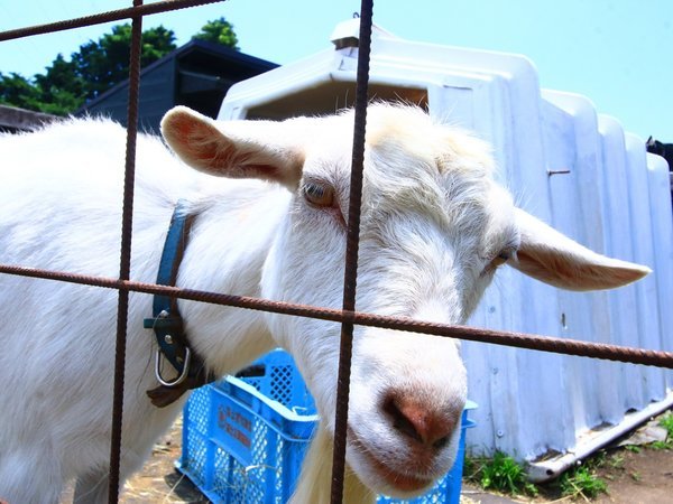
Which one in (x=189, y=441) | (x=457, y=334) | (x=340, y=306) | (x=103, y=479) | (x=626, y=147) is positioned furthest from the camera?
(x=626, y=147)

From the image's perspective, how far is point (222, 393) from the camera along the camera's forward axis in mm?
3449

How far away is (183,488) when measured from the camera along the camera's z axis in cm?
374

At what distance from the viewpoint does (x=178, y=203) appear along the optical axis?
212 centimetres

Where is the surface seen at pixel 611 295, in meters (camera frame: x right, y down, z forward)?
(2.37, 0.37, 5.21)

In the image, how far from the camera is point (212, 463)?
11.6ft

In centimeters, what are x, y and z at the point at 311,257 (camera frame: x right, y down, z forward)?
(-7, 1, 159)

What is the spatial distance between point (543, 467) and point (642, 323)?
2.60 metres

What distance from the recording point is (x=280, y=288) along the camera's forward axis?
1.63 metres

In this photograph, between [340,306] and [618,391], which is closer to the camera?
[340,306]

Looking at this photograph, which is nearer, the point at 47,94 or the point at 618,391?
the point at 618,391

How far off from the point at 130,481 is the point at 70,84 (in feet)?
81.6

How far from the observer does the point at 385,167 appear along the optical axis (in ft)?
5.03

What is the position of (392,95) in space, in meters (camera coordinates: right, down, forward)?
(0.45, -1.27, 4.91)

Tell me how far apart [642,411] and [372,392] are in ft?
17.0

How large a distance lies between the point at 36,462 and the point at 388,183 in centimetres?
143

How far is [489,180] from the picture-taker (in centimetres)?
174

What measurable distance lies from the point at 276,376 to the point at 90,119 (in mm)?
1930

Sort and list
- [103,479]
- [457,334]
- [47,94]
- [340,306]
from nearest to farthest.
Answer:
[457,334]
[340,306]
[103,479]
[47,94]

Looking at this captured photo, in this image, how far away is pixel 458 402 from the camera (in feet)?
3.89

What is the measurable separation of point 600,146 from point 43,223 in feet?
15.6

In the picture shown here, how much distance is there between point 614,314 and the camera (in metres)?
5.18

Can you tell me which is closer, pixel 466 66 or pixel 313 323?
pixel 313 323
